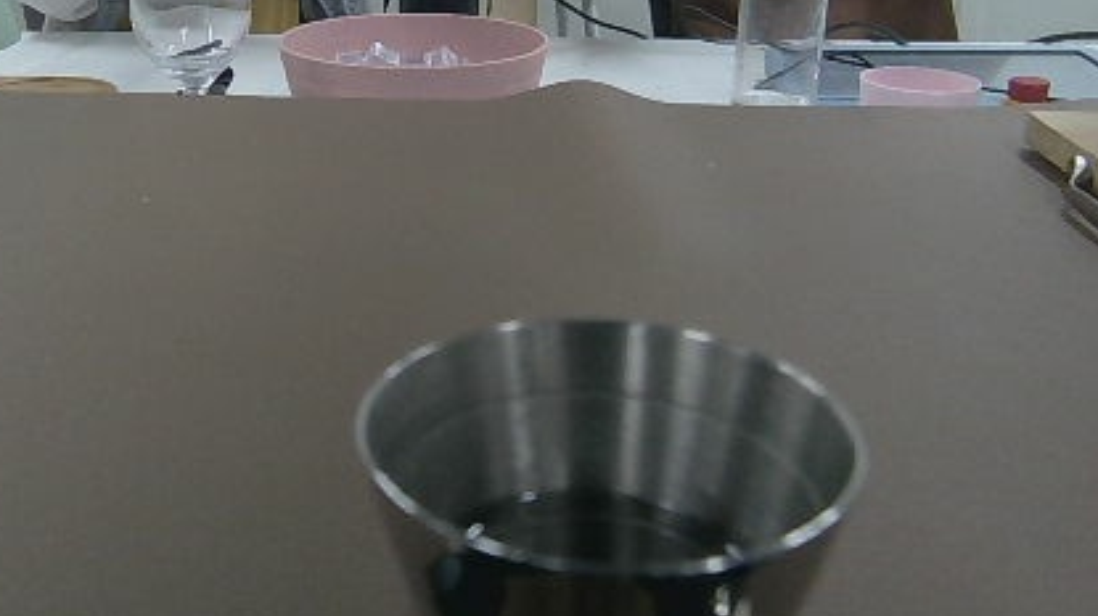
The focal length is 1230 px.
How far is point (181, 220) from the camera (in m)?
0.510
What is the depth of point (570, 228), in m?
0.497
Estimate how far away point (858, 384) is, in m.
0.370
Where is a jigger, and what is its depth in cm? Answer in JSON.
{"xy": [615, 495], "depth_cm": 13.7}
